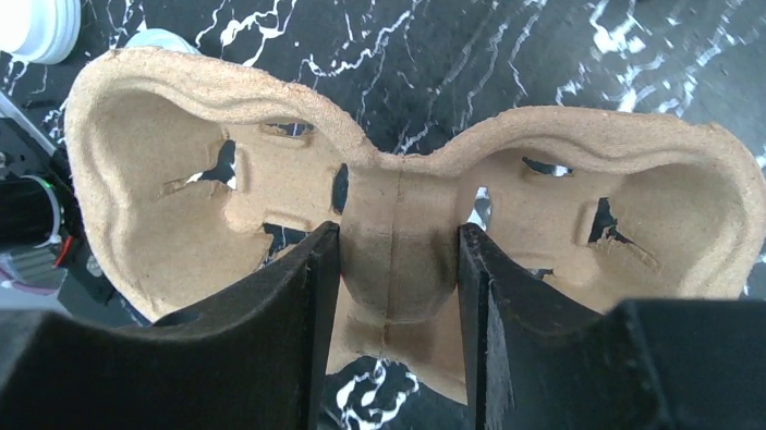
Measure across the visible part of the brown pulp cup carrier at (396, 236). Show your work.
Actual size ≈ 20.6 cm
Endpoints: (77, 194), (743, 282)
Apparent size = sqrt((743 - 77)^2 + (282 - 194)^2) = 672 px
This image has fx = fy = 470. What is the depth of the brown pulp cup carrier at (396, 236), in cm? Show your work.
Distance from the camera = focal length * actual size / apparent size = 470 * 20.6 / 672 = 14.4 cm
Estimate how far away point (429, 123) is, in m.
0.291
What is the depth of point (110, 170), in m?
0.145
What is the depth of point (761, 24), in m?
0.224
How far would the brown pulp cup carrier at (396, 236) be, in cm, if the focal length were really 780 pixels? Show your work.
Distance from the camera = focal length * actual size / apparent size = 780 * 20.6 / 672 = 23.9 cm
